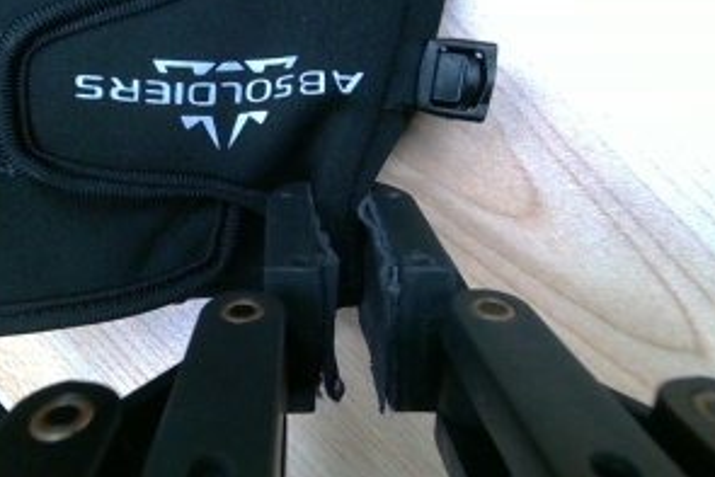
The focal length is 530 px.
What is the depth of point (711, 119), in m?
0.100
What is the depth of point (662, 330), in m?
0.102
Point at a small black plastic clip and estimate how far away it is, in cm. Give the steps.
Position in the image: (459, 61)
Edges: (452, 118), (461, 39)
Apparent size = sqrt((461 - 452)**2 + (118 - 39)**2) = 80 px
Real size ~ 1.2 cm
Distance = focal length * real size / apparent size = 530 * 1.2 / 80 = 8.0 cm
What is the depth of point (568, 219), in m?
0.104
